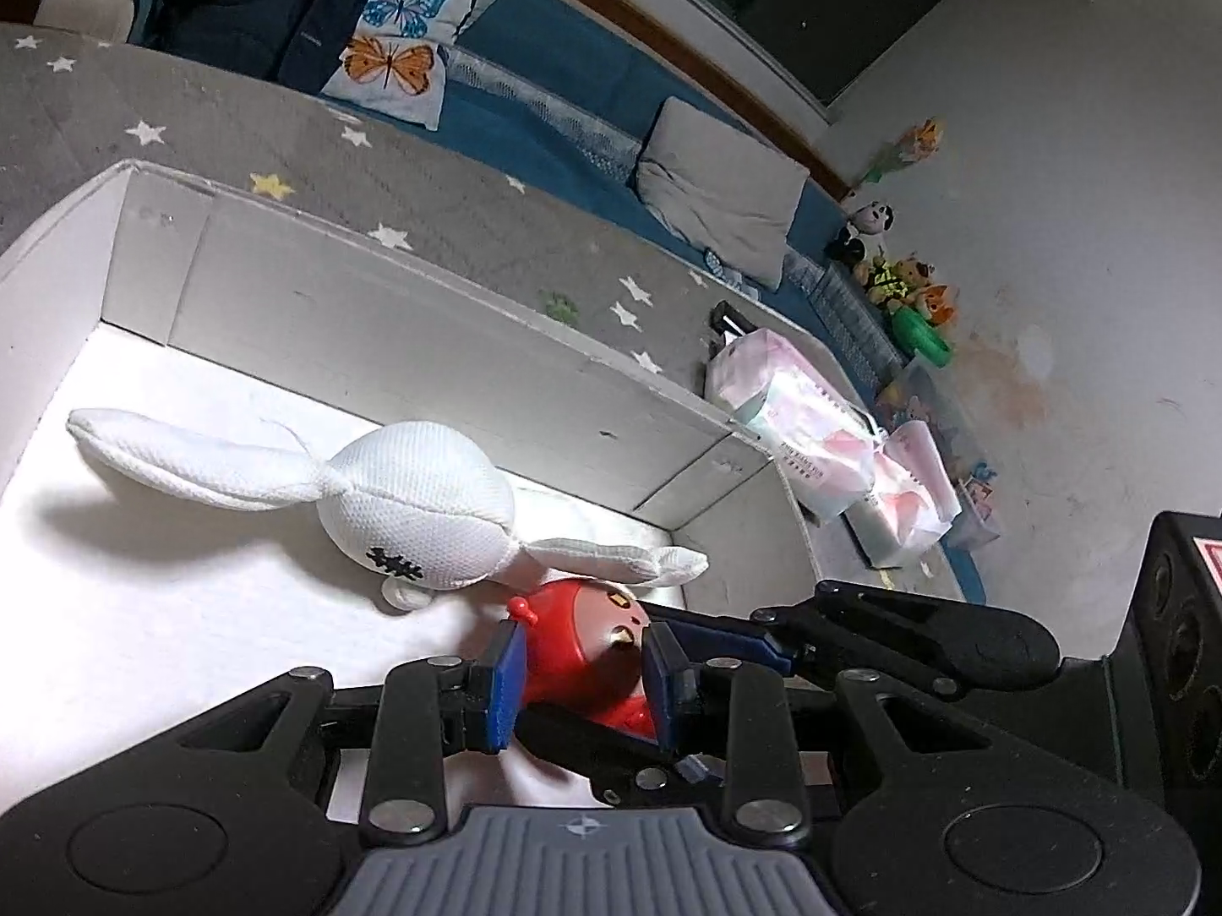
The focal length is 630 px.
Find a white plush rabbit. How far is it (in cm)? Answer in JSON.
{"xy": [414, 502], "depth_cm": 16.7}
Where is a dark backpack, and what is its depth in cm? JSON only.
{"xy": [278, 2], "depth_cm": 73.0}
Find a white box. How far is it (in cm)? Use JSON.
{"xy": [81, 608], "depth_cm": 12.5}
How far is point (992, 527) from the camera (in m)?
1.72
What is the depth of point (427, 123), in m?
1.18
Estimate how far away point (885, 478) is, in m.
0.46
